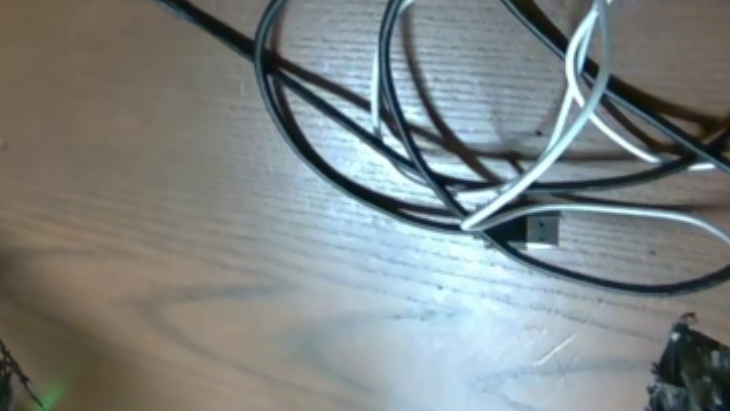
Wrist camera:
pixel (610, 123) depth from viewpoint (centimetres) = 25.2
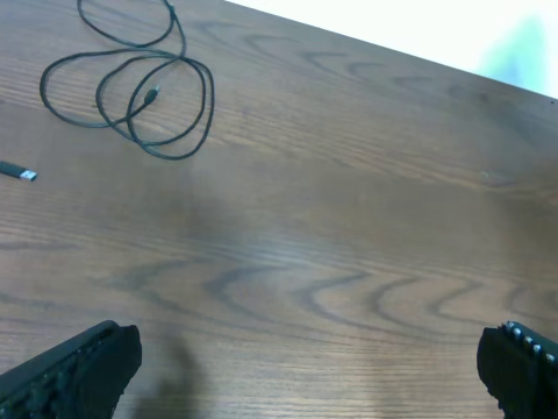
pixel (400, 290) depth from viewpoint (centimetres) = 51.5
